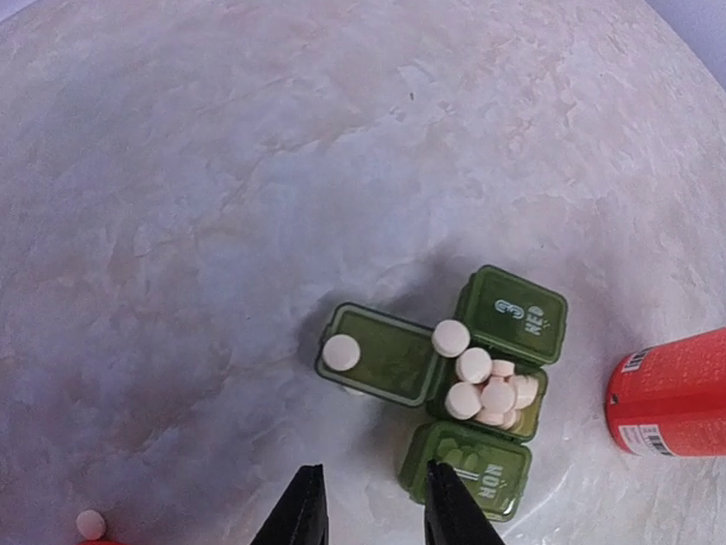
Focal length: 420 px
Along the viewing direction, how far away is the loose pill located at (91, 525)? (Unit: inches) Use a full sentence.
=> The z-distance from the camera to the loose pill located at (91, 525) is 4.3 in.
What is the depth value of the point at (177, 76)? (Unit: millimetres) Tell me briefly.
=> The point at (177, 76) is at a depth of 177 mm.
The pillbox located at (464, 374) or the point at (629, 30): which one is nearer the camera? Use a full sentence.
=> Looking at the pillbox located at (464, 374) and the point at (629, 30), the camera sits closer to the pillbox located at (464, 374).
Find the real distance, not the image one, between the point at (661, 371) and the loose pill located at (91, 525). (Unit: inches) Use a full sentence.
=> A string stretched from the point at (661, 371) to the loose pill located at (91, 525) would measure 9.0 in.
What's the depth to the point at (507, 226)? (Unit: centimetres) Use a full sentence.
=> The estimated depth of the point at (507, 226) from the camera is 18.6 cm.
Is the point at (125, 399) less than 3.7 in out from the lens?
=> no
